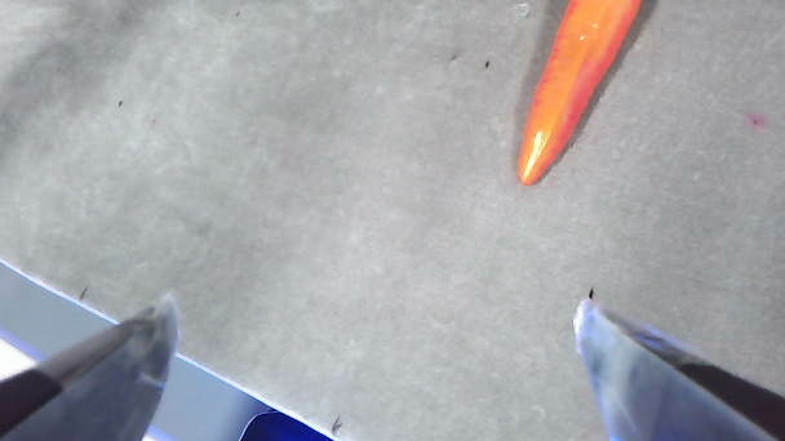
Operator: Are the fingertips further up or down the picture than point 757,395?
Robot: up
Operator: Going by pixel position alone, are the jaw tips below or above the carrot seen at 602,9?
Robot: below
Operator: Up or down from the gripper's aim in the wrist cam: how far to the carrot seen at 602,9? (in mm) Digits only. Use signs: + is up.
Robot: 55
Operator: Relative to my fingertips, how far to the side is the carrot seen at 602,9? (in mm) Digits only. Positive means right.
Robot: 128
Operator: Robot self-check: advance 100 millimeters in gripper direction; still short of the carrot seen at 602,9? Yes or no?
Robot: yes
